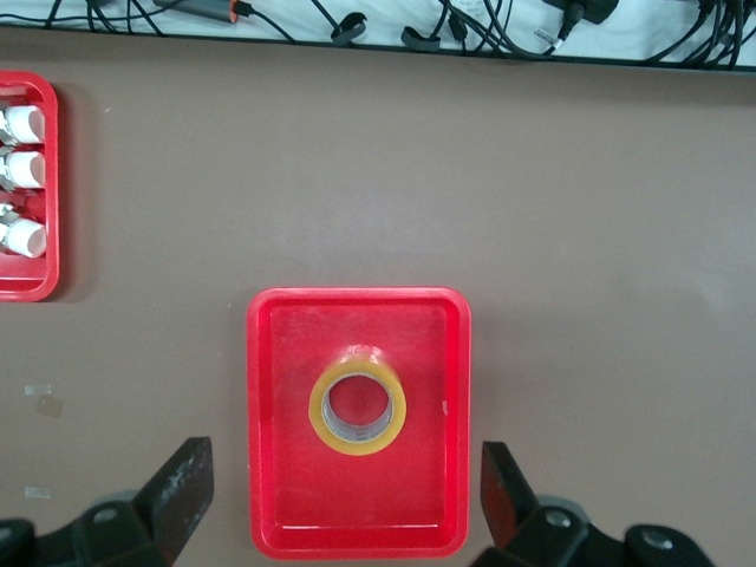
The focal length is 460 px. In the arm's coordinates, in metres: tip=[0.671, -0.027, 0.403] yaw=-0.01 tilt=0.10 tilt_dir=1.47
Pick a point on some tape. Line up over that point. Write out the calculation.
Tape: pixel (358, 411)
Spot straight below the gripper: (366, 328)
Error right in the image ≈ -0.012 m
Error up in the image ≈ -0.105 m
Image right, in the arm's axes = (cos(yaw), sin(yaw)) = (cos(-0.01), sin(-0.01)) = (1.000, -0.010)
Image up, in the arm's axes = (-sin(yaw), cos(yaw)) = (0.010, 1.000)
Move = error right · image right + error up · image up = -0.012 · (1.000, -0.010) + (-0.105) · (0.010, 1.000) = (-0.013, -0.105) m
Goal = tip + move = (0.671, -0.027) + (-0.013, -0.105) = (0.658, -0.132) m
Distance to move = √((-0.013)² + (-0.105)²) = 0.106 m
Lined up to begin with (within 0.02 m)? 0.106 ≥ 0.02, so no
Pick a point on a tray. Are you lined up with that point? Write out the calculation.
Tray: pixel (273, 354)
Spot straight below the gripper: (366, 328)
Error right in the image ≈ -0.117 m
Error up in the image ≈ -0.031 m
Image right, in the arm's axes = (cos(yaw), sin(yaw)) = (cos(-0.01), sin(-0.01)) = (1.000, -0.010)
Image up, in the arm's axes = (-sin(yaw), cos(yaw)) = (0.010, 1.000)
Move = error right · image right + error up · image up = -0.117 · (1.000, -0.010) + (-0.031) · (0.010, 1.000) = (-0.117, -0.030) m
Goal = tip + move = (0.671, -0.027) + (-0.117, -0.030) = (0.554, -0.057) m
Distance to move = √((-0.117)² + (-0.030)²) = 0.121 m
Lined up (within 0.02 m)? 0.121 ≥ 0.02, so no
